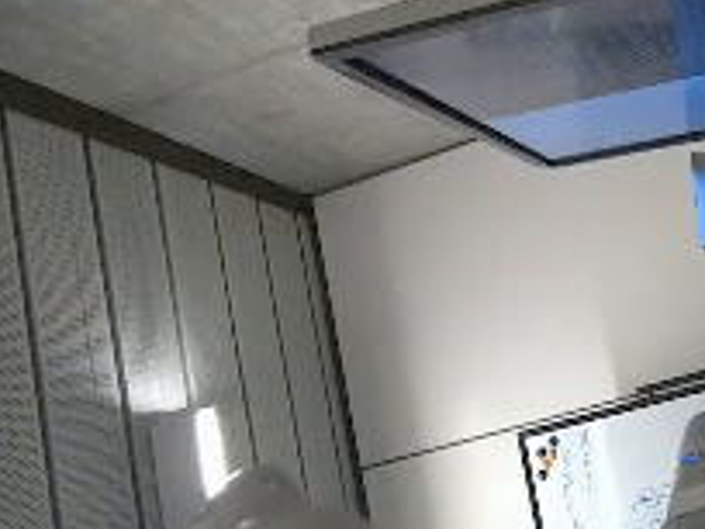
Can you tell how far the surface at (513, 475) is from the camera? approximately 230.6 cm
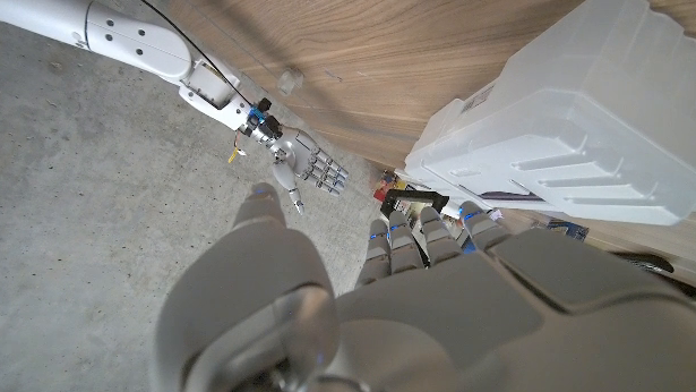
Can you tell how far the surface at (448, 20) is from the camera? approximately 26.1 cm
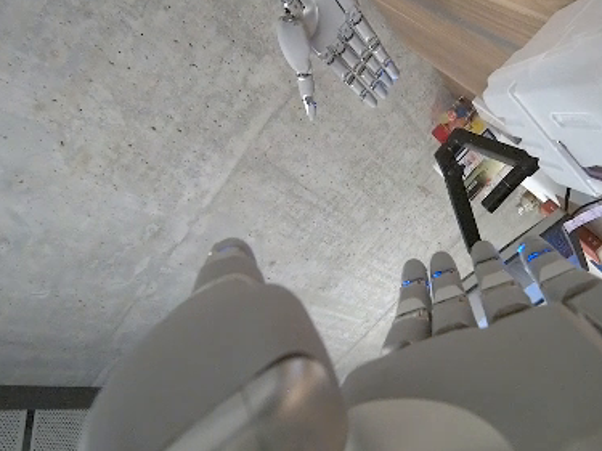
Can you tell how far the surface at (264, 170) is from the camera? approximately 114.2 cm
